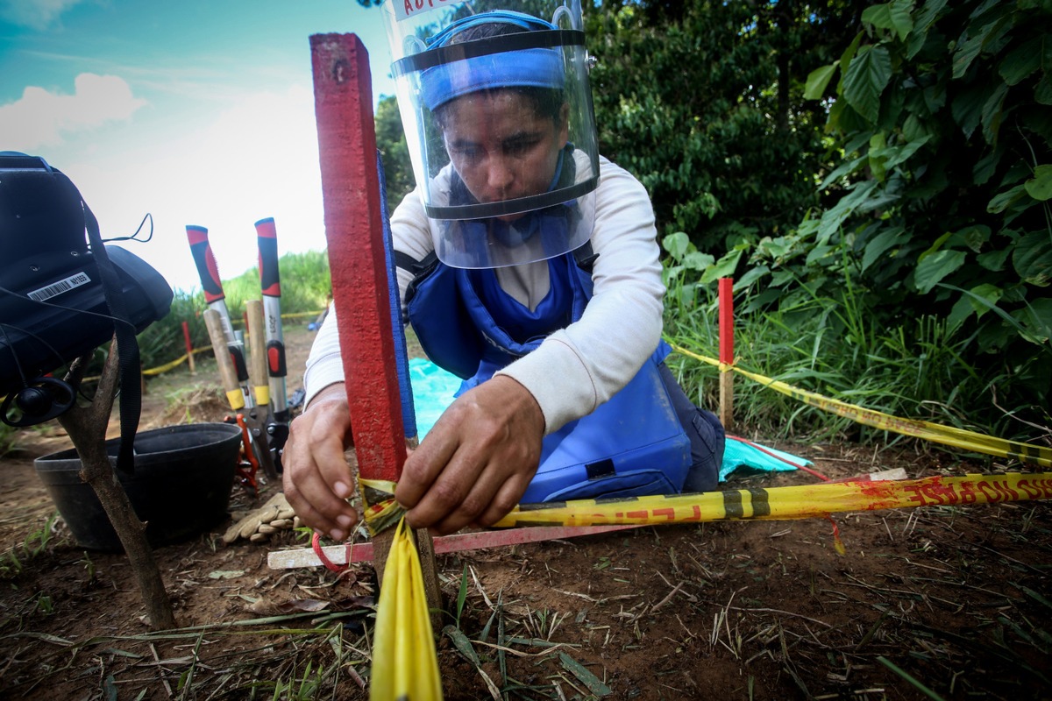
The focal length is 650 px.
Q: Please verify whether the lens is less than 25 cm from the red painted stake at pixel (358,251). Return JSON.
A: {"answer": false}
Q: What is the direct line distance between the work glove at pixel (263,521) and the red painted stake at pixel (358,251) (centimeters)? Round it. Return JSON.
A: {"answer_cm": 77}
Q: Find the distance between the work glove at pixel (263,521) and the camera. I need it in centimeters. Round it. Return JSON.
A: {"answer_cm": 119}
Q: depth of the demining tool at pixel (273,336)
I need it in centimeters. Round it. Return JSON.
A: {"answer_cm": 153}
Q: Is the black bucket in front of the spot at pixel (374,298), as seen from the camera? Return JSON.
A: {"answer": false}
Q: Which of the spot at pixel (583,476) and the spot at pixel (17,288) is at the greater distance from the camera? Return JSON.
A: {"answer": "spot at pixel (583,476)"}
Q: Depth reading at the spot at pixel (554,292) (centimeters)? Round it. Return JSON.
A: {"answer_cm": 113}
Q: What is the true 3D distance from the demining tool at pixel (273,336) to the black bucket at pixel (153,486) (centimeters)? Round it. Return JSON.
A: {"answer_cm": 49}
